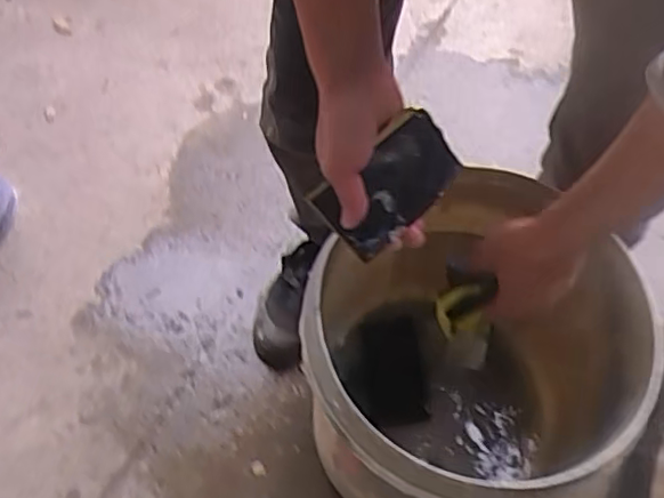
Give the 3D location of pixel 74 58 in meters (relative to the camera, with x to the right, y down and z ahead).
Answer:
(-0.443, -0.327, 1.186)

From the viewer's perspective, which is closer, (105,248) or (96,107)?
(105,248)

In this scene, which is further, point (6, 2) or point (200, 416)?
point (6, 2)

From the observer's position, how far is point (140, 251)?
100.9 cm

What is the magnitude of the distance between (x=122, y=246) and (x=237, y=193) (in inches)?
7.45

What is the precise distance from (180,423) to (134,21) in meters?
0.748

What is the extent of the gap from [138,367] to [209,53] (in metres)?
0.587

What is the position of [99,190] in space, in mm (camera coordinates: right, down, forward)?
(-355, -90, 1055)

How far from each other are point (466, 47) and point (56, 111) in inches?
28.31

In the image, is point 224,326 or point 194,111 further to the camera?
point 194,111

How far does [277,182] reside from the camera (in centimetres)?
107.4

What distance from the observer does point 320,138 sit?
0.519 metres

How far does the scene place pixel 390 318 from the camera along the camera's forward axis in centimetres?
85.6

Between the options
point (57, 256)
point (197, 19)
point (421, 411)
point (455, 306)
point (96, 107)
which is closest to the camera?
point (455, 306)

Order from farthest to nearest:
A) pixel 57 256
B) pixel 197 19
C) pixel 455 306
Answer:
pixel 197 19
pixel 57 256
pixel 455 306

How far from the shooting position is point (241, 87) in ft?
3.834

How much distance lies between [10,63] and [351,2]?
2.916 ft

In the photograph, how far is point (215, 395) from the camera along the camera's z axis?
0.909 meters

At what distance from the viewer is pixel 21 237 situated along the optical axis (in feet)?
3.299

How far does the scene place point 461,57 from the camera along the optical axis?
1.251 metres

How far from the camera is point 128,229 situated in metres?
1.028

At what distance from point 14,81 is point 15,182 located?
21.8 cm

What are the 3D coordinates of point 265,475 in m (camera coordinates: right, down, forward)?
(-0.083, 0.282, 0.858)
